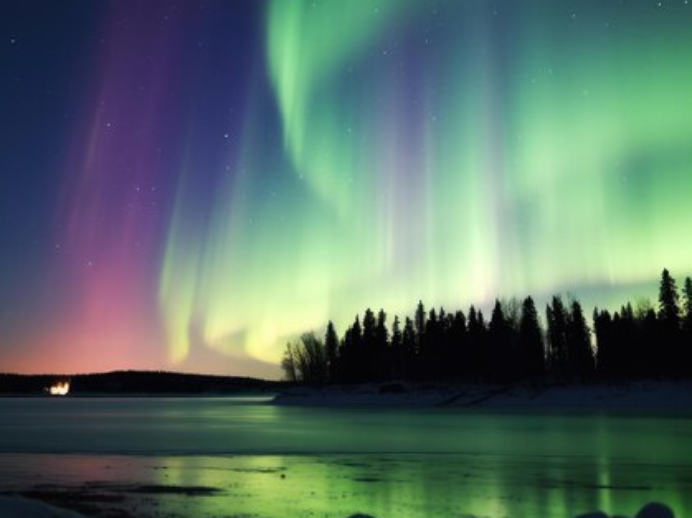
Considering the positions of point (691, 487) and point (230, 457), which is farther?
point (230, 457)

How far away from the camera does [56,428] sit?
157ft

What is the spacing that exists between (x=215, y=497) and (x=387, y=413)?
204ft

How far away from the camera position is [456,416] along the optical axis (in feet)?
216

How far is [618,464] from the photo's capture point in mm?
22864

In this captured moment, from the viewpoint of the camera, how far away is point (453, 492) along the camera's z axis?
16803 mm

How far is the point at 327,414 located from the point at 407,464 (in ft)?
166

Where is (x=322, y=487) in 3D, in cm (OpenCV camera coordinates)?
(-59, 588, 1788)

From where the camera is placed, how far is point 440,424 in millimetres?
50202

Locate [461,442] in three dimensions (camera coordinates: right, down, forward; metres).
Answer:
(5.39, 8.61, 32.39)

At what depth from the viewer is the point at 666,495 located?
16290 mm

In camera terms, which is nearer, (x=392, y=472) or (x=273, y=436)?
(x=392, y=472)

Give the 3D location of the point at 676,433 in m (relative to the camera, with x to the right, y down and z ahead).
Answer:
(17.67, 9.35, 37.03)

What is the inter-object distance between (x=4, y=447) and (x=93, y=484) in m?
14.9

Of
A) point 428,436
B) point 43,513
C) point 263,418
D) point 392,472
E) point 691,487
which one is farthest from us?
point 263,418

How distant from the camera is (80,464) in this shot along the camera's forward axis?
954 inches

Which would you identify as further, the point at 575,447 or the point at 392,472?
the point at 575,447

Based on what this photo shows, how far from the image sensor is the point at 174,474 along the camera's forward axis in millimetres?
20868

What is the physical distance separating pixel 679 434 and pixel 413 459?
1852 centimetres

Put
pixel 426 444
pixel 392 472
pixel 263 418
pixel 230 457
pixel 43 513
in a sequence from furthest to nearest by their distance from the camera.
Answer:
pixel 263 418, pixel 426 444, pixel 230 457, pixel 392 472, pixel 43 513

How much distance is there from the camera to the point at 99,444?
33.3m

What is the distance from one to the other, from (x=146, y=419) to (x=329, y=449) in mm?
38705

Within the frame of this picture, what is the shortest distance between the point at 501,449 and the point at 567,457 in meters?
3.89
